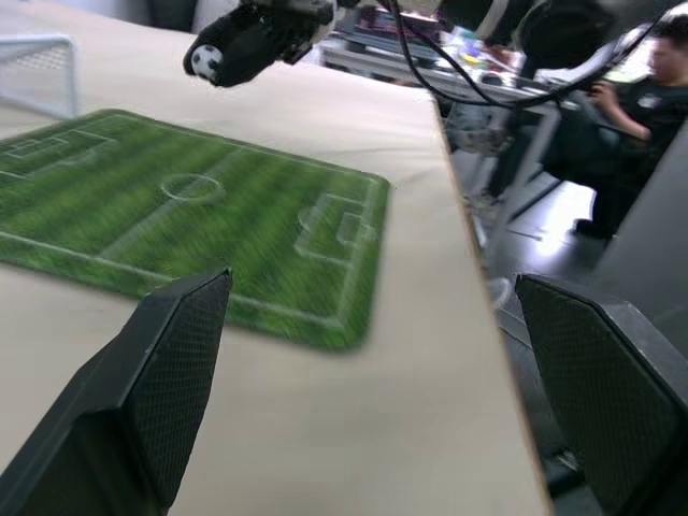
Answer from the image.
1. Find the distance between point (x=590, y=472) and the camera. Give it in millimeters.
72 mm
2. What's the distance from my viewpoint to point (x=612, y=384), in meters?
0.068 m
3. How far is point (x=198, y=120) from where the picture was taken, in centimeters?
34.9 cm
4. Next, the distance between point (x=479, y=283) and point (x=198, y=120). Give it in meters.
0.262 m
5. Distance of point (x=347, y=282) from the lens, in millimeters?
197 mm
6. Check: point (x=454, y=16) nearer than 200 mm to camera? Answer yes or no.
no
